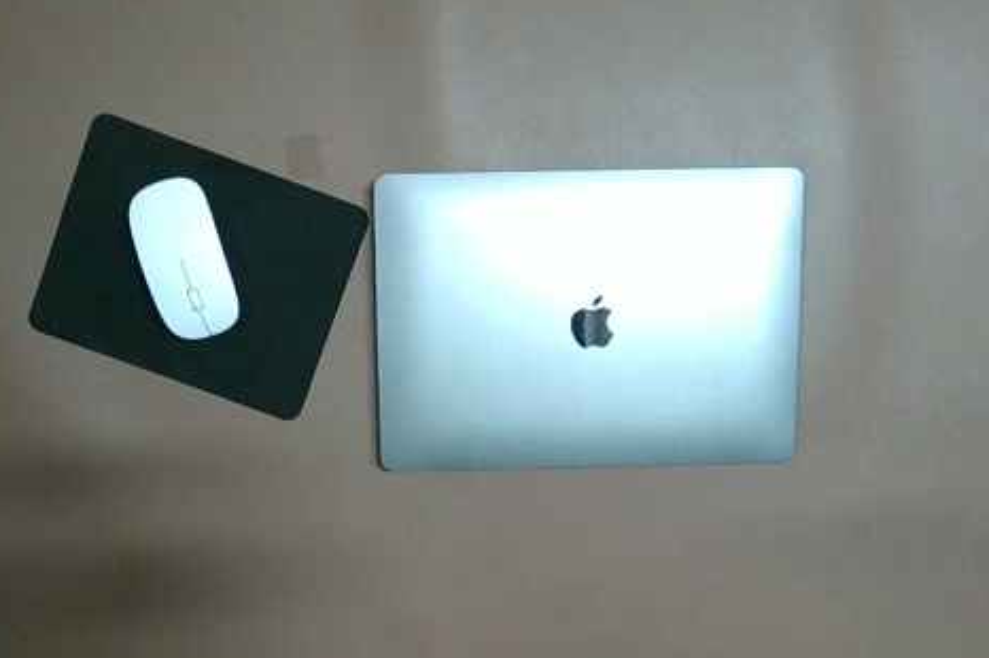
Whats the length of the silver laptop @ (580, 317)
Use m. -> Roughly 0.301 m.
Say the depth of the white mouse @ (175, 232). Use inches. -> Roughly 22.2 in.
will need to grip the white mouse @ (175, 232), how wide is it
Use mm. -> Roughly 57 mm.
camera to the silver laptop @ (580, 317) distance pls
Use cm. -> Roughly 58.6 cm.
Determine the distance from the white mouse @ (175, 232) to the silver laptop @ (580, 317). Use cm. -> Roughly 28.9 cm.
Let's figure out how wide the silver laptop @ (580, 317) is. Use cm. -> Roughly 20.9 cm.
